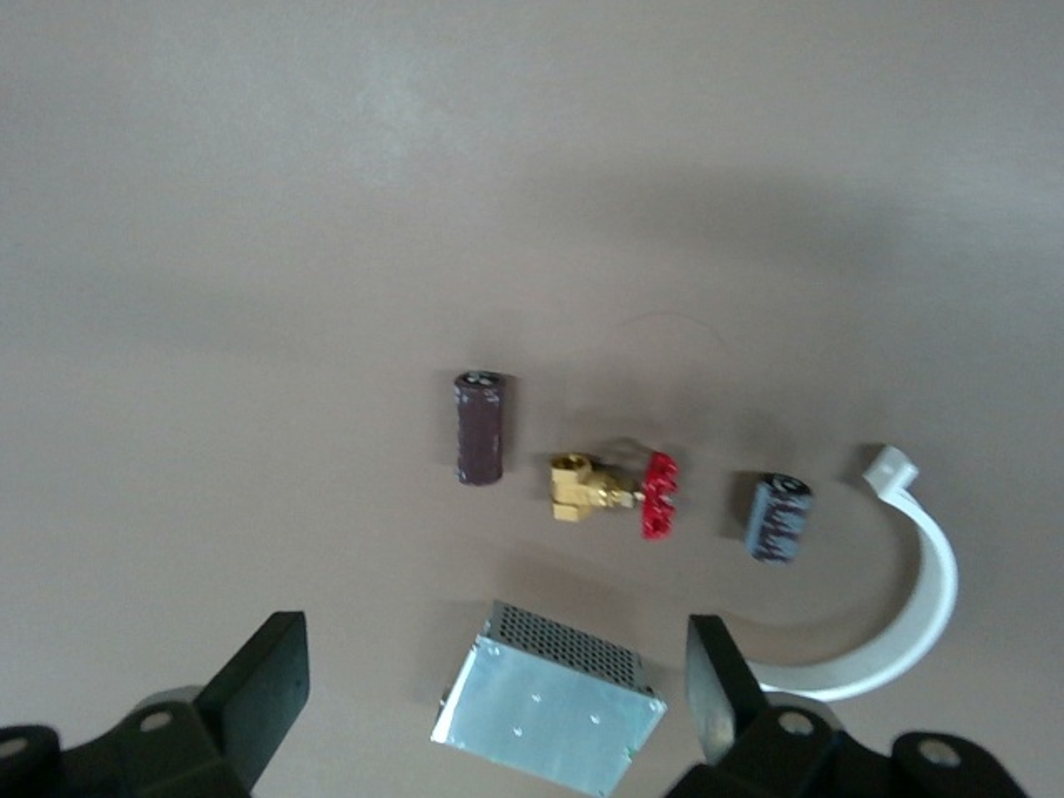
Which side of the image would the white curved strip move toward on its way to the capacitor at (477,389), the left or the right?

left

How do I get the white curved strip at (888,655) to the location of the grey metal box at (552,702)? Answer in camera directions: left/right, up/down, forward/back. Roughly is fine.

left: 0.22 m, down: 0.03 m, forward: 0.00 m

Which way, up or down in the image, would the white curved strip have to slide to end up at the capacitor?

up

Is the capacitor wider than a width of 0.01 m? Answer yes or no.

yes

